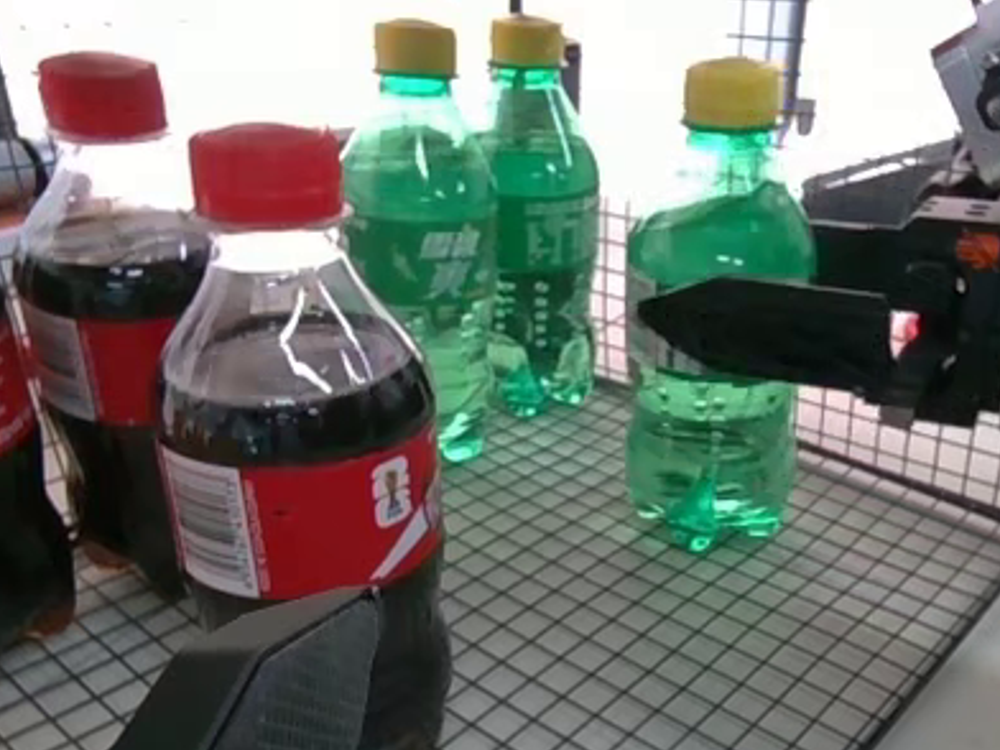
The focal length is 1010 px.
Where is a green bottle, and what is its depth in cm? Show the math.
Position in the image: (542, 340)
Edge pixels: (535, 18), (549, 400)
Span in pixels = √((549 - 535)² + (400 - 18)²) = 382 px
Real span ≈ 15.3 cm
Depth = focal length · real span / span in pixels = 1010 · 15.3 / 382 = 40.5 cm
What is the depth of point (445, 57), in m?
0.35
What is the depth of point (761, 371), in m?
0.30
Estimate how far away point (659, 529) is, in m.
0.38
